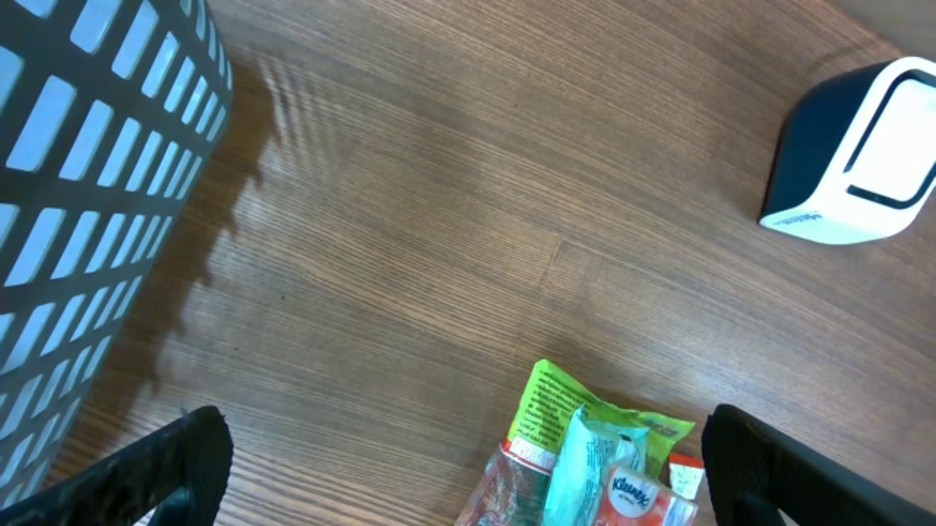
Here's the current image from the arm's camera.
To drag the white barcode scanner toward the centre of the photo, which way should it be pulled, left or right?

left

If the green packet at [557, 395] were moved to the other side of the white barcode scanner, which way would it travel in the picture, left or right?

right

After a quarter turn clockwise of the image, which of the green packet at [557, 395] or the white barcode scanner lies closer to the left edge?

the green packet

